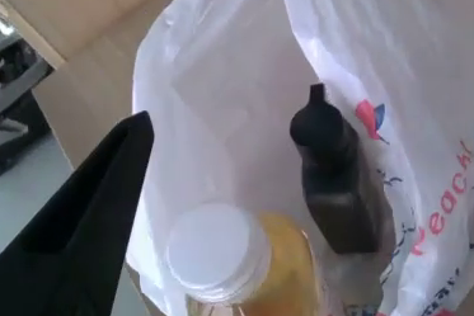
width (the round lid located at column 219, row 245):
4.1 centimeters
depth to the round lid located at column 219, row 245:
16.0 centimeters
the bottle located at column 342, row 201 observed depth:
24.1 centimeters
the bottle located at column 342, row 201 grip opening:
3.9 centimeters
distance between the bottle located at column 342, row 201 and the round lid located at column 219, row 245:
10.1 centimeters
